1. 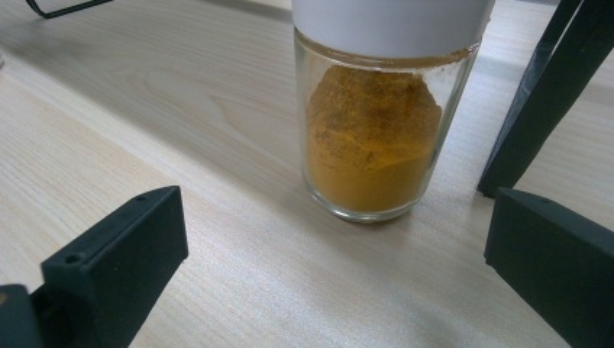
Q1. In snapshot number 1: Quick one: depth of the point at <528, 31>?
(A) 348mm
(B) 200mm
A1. (A) 348mm

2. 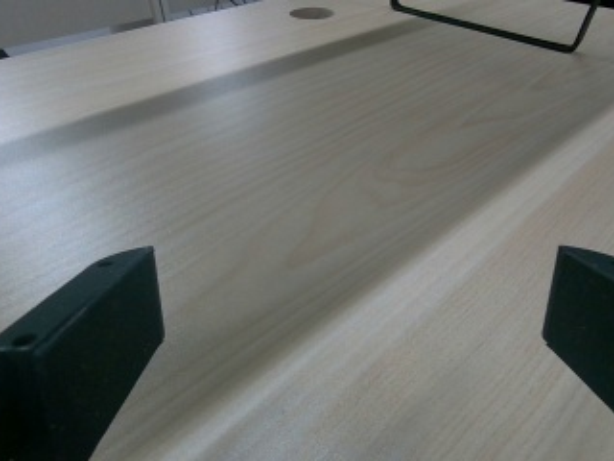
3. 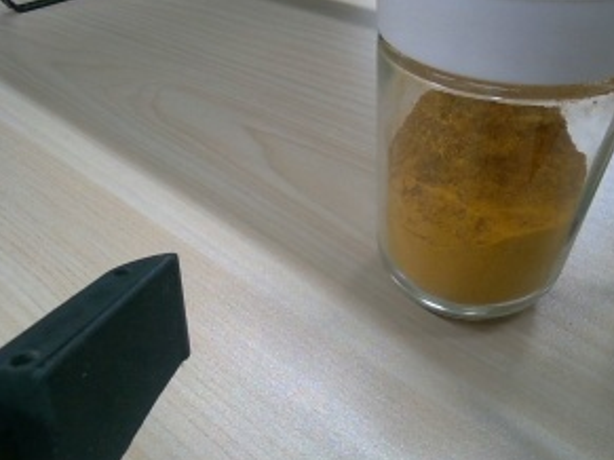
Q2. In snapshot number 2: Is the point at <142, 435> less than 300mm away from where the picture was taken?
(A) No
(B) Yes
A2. (B) Yes

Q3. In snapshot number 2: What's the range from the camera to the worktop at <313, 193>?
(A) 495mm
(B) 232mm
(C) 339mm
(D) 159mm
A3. (B) 232mm

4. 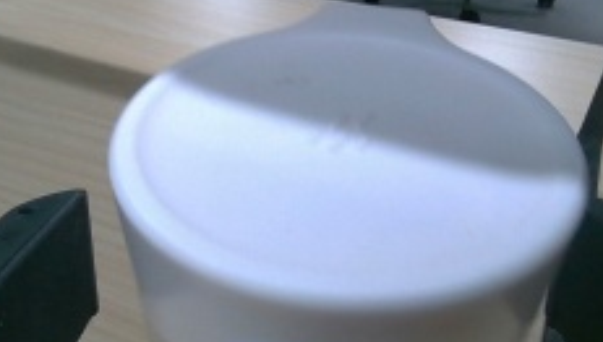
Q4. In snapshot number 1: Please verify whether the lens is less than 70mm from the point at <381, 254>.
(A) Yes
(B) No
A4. (B) No

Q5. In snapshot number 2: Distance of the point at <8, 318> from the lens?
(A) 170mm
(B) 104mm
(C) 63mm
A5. (A) 170mm

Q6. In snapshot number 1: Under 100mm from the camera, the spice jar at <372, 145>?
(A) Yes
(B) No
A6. (B) No

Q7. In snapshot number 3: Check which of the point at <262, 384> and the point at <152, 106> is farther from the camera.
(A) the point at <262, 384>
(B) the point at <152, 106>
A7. (B) the point at <152, 106>

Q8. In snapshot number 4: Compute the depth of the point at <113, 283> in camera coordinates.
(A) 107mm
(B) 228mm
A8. (B) 228mm

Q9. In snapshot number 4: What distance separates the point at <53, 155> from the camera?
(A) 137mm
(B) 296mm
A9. (B) 296mm

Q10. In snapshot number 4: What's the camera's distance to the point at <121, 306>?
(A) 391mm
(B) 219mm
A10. (B) 219mm

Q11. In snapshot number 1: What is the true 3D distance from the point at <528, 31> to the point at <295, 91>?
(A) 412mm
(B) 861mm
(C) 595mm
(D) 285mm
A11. (D) 285mm

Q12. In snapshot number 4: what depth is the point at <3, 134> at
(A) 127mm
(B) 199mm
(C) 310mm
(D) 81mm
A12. (C) 310mm

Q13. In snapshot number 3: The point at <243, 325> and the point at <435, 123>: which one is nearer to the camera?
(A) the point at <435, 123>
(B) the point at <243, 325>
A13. (A) the point at <435, 123>

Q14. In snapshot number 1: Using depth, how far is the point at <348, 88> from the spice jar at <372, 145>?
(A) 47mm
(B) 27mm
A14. (B) 27mm

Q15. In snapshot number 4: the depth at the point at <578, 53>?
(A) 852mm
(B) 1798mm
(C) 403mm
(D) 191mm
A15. (C) 403mm

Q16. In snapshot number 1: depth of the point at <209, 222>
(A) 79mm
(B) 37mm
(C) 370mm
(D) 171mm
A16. (D) 171mm

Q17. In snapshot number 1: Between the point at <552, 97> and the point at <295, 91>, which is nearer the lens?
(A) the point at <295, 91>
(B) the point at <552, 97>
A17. (B) the point at <552, 97>

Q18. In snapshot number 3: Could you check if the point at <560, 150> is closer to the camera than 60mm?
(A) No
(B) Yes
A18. (A) No

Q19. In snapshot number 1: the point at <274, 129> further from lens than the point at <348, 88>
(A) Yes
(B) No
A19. (A) Yes

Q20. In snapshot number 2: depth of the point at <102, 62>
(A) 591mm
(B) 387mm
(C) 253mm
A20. (B) 387mm

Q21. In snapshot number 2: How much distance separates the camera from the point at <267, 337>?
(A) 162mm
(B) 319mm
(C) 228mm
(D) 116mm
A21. (A) 162mm

